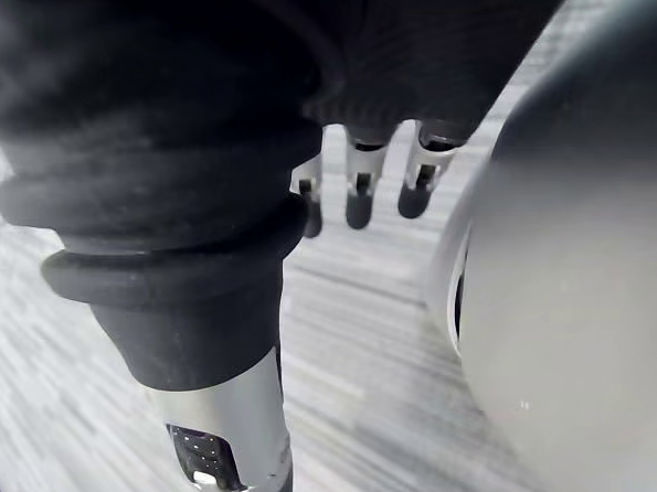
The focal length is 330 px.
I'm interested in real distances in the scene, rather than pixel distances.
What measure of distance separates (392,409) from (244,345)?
2.078ft

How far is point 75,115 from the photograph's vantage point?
0.04 m

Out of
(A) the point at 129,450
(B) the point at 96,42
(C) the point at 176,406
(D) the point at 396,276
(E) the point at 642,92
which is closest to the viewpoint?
(B) the point at 96,42

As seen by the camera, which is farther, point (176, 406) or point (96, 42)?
point (176, 406)

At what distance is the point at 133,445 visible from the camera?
3.262 feet

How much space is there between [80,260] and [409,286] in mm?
617

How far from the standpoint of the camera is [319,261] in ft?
2.44

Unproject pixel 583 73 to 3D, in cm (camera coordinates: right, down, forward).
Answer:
(9.6, -6.5, 12.9)

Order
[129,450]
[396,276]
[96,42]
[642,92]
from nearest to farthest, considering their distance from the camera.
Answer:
1. [96,42]
2. [642,92]
3. [396,276]
4. [129,450]

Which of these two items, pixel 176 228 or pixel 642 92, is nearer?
pixel 176 228

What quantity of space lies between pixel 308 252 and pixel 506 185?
0.63m

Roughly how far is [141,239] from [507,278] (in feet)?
0.51

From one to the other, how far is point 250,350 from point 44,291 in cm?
188.5

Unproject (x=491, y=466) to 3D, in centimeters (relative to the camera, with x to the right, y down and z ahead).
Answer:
(26.1, 35.1, 51.3)

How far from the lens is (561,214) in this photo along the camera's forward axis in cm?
13.4

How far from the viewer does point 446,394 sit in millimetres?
565

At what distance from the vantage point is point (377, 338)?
64.7cm

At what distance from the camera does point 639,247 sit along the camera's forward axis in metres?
0.12

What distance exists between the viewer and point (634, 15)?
11.7cm

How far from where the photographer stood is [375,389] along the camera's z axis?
0.63 meters

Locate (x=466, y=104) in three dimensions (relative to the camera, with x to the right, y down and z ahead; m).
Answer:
(0.030, -0.030, 0.074)

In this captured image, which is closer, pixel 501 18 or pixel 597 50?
pixel 501 18

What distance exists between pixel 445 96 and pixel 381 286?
605 mm
